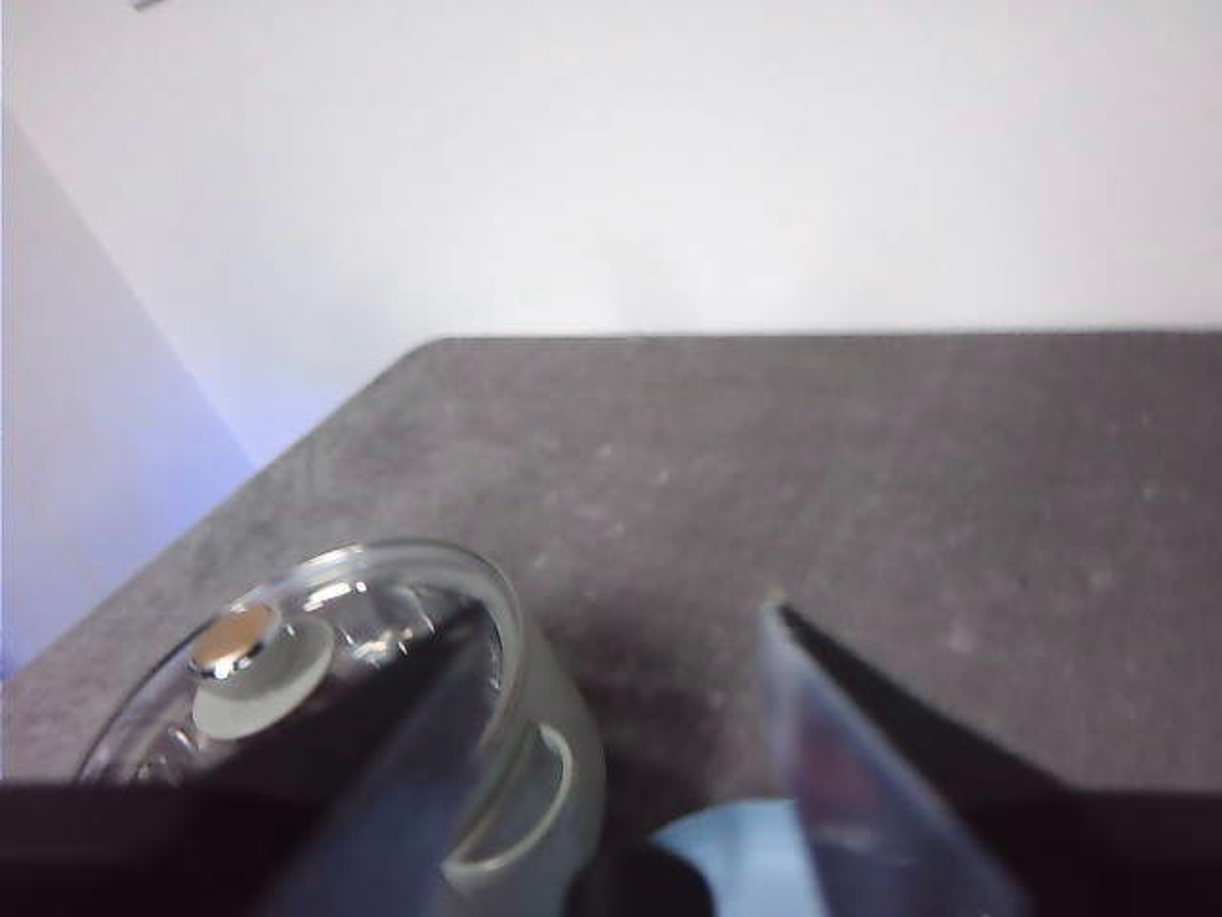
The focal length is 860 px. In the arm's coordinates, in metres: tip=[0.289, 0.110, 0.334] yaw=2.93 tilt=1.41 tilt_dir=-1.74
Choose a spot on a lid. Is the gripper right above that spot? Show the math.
Lid: at (312, 631)
Spot straight below the gripper: (709, 875)
Error right in the image ≈ -0.194 m
Error up in the image ≈ 0.212 m
Image right, in the arm's axes = (cos(yaw), sin(yaw)) = (cos(2.93), sin(2.93)) = (-0.978, 0.210)
Image up, in the arm's axes = (-sin(yaw), cos(yaw)) = (-0.210, -0.978)
Move = error right × image right + error up × image up = -0.194 × (-0.978, 0.210) + 0.212 × (-0.210, -0.978) = (0.145, -0.248) m
Target = tip + move = (0.289, 0.110) + (0.145, -0.248) = (0.434, -0.138) m
Distance to move = √(0.145² + (-0.248)²) = 0.287 m
Lined up (within 0.02 m)? 0.287 ≥ 0.02, so no
